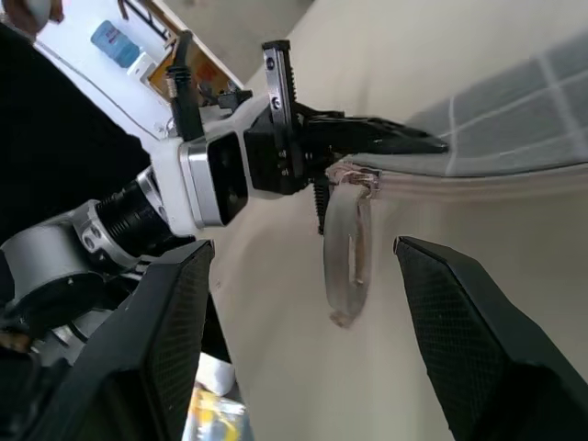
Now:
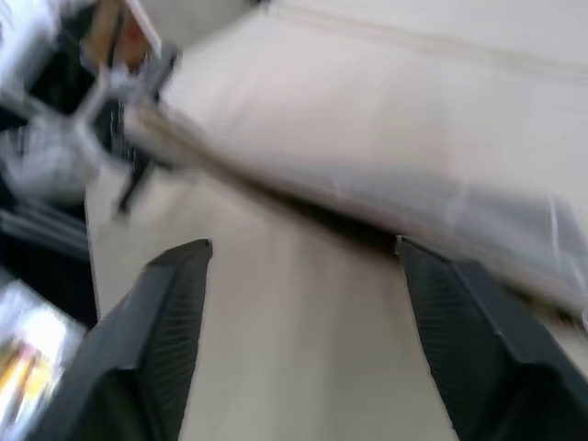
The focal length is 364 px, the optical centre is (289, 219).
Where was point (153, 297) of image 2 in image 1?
on the gripper
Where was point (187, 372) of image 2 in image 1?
on the gripper
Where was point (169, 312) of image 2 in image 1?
on the gripper
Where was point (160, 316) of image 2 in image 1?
on the gripper
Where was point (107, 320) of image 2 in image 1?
on the gripper
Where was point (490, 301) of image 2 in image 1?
on the gripper
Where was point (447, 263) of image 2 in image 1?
on the gripper
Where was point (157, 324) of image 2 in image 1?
on the gripper
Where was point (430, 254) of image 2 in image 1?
on the gripper
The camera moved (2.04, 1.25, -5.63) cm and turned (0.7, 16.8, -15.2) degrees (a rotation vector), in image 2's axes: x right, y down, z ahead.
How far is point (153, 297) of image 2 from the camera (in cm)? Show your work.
Match in image 1: it moves with the camera, so can't triangulate
Depth by eye ≈ 6.5 cm
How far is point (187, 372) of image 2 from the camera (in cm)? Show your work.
Match in image 1: it moves with the camera, so can't triangulate
Depth by eye ≈ 7.4 cm
